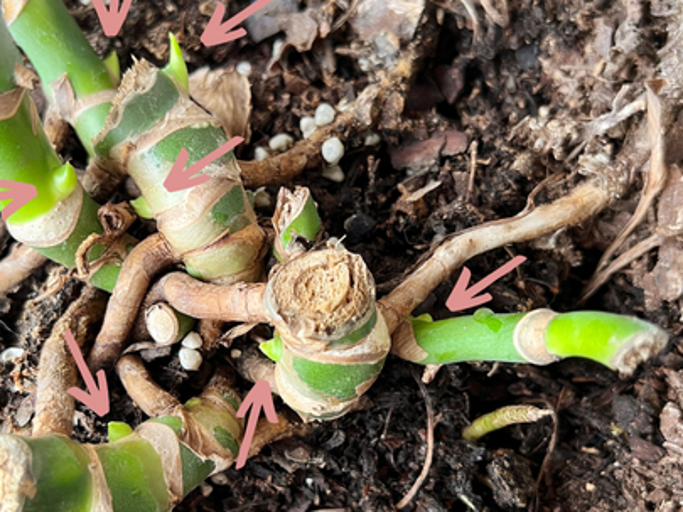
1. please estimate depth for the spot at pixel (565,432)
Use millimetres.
338 mm.
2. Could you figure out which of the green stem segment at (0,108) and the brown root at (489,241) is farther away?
The brown root.
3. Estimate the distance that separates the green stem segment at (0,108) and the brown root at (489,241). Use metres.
0.136 m.
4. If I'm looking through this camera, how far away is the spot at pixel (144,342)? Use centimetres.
30.9 cm.
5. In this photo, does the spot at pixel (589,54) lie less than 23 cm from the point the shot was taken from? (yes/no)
No.
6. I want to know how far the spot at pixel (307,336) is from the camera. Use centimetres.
25.1 cm.
